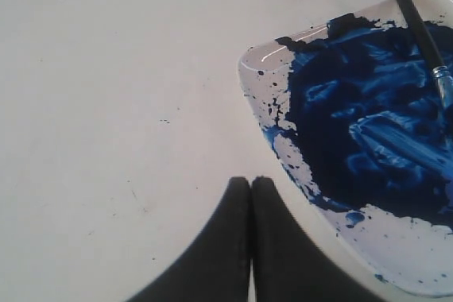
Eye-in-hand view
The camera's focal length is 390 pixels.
The plate located at column 413, row 257 lies ahead of the gripper tips, along the gripper axis, by 61 mm.
Aligning the fingers with the plate located at column 413, row 257, as seen in the wrist camera, takes a vertical move of 74 mm down.
With respect to the fingers, the plate located at column 413, row 257 is located on the right.
